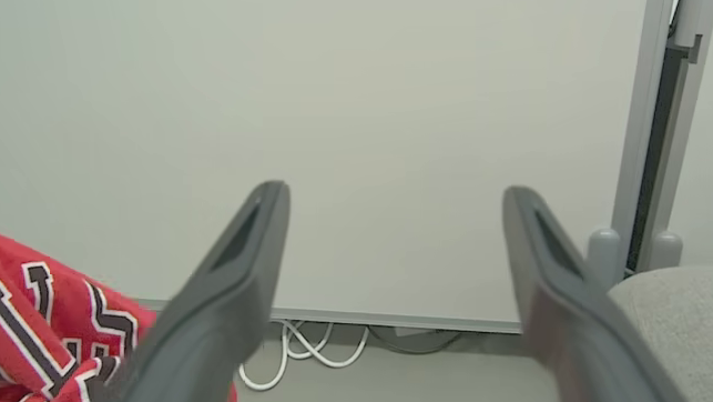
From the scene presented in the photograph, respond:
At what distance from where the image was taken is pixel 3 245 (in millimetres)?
242

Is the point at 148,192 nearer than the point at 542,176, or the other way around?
the point at 542,176

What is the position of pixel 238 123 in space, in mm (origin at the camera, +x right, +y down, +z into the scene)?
(-156, -104, 738)

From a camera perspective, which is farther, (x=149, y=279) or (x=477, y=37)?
(x=149, y=279)

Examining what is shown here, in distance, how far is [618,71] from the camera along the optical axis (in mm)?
619

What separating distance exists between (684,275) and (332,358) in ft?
1.844

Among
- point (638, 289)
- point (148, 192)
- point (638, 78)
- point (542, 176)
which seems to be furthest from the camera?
point (148, 192)

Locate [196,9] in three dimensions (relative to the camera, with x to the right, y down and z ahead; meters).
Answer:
(-0.198, -0.238, 0.679)

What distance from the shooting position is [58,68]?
0.749 m

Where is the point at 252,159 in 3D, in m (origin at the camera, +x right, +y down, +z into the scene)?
(-0.142, -0.058, 0.757)

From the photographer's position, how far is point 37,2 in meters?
0.714

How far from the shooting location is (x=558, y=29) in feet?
2.005

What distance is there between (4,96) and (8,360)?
0.691m

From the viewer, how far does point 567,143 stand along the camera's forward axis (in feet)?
2.197

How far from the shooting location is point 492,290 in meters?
0.782

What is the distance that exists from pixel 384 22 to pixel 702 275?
0.434m

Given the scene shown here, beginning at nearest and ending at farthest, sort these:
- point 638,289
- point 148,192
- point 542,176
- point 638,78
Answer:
point 638,289
point 638,78
point 542,176
point 148,192

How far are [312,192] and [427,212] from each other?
0.163 m

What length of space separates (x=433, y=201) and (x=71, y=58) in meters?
0.520

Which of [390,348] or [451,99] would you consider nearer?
[451,99]

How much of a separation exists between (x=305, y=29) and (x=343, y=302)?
1.329 ft

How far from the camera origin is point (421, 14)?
2.076 feet

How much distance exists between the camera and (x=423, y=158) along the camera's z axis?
71.3 cm
